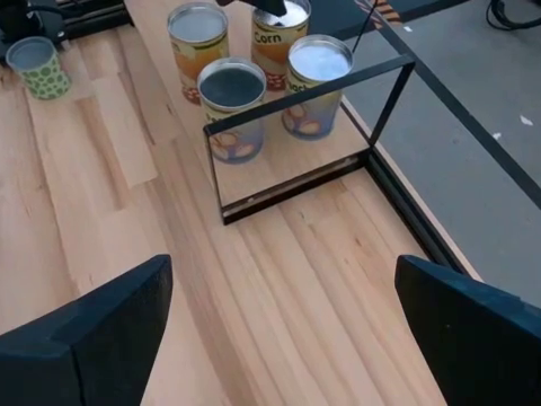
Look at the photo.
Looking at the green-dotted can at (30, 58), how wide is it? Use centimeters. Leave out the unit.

5.4

